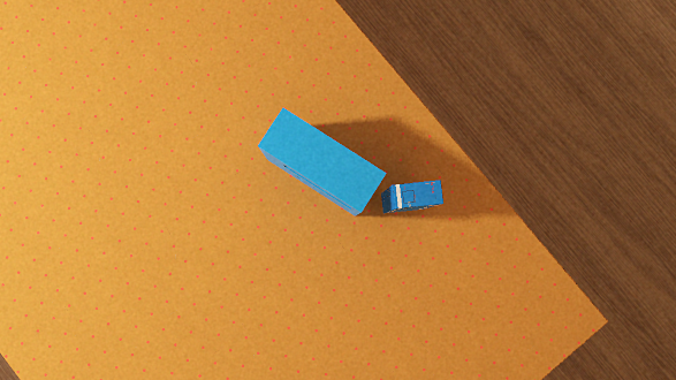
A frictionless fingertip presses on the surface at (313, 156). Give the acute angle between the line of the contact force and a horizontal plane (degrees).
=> ~90°.
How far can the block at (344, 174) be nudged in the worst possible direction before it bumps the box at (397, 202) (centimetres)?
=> ~1.3 cm.
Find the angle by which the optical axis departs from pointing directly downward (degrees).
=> ~5°.
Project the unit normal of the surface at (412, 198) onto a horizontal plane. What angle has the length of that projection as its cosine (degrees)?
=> ~90°.
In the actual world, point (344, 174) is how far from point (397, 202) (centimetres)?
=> ~7.1 cm.
